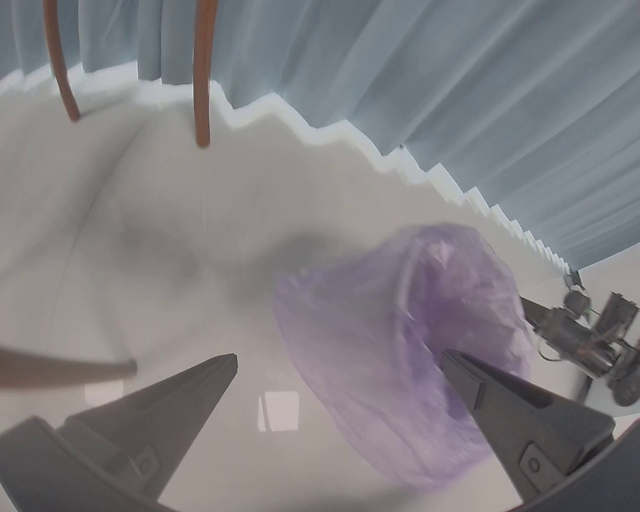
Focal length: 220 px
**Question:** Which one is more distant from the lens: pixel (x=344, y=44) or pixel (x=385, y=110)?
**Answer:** pixel (x=385, y=110)

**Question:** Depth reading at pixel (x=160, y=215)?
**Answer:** about 316 mm

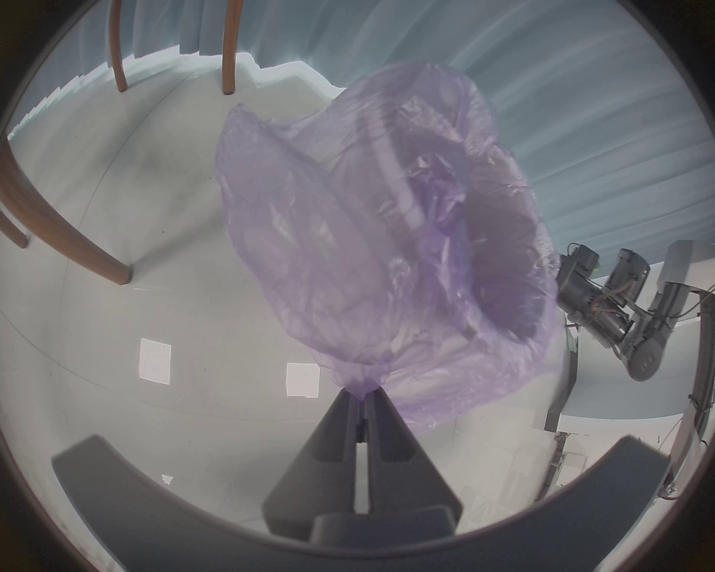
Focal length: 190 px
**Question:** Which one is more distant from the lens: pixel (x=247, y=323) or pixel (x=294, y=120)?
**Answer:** pixel (x=294, y=120)

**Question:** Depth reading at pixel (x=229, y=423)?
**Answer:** about 192 mm

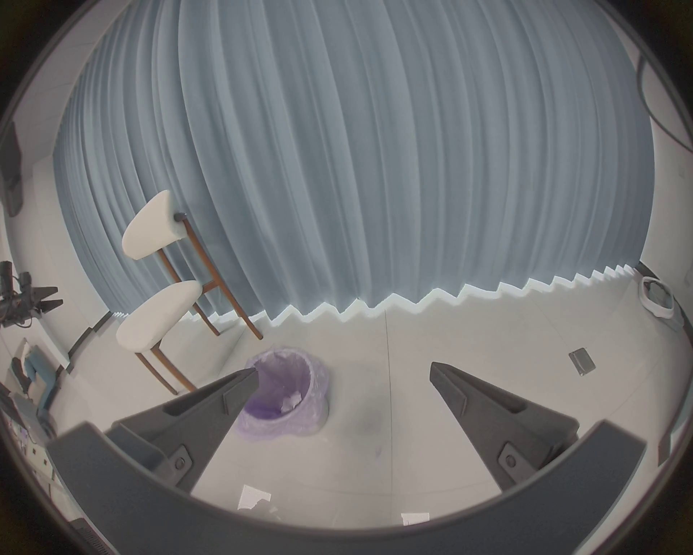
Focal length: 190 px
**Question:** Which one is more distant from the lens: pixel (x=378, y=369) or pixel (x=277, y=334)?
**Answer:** pixel (x=277, y=334)

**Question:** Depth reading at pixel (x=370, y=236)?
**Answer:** about 696 mm

